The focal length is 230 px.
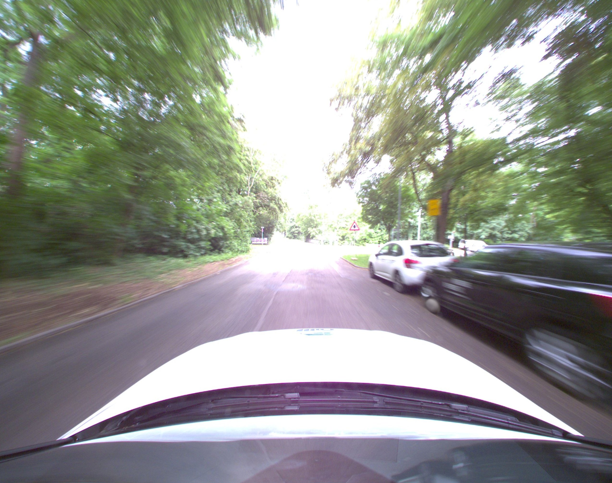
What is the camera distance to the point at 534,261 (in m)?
2.87

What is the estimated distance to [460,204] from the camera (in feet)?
61.7

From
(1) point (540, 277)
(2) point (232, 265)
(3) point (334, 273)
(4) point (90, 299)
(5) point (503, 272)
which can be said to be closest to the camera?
(1) point (540, 277)

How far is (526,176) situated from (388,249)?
20213 mm

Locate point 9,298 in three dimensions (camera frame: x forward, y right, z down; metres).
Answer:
(4.76, -5.85, 1.10)

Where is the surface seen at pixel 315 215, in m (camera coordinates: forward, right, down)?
(55.62, 2.42, -6.19)

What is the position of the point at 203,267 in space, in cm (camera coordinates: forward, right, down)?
(1151, -500, 124)

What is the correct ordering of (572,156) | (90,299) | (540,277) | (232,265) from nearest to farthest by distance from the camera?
(540,277)
(90,299)
(572,156)
(232,265)

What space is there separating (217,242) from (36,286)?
1127cm

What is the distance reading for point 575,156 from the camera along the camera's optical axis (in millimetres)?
6436

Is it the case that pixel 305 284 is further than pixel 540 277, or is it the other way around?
pixel 305 284

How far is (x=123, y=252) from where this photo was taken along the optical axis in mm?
10036

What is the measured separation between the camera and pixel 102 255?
31.1 ft

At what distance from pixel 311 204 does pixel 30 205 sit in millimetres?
52208

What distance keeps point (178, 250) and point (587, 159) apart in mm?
22515

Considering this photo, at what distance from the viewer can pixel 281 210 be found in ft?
89.5

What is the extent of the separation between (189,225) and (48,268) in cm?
759

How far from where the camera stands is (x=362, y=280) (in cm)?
859

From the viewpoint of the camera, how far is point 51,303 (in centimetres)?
492

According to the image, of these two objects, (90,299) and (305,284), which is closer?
(90,299)

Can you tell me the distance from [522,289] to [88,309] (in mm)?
7539

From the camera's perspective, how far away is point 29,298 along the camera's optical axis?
4.88 m
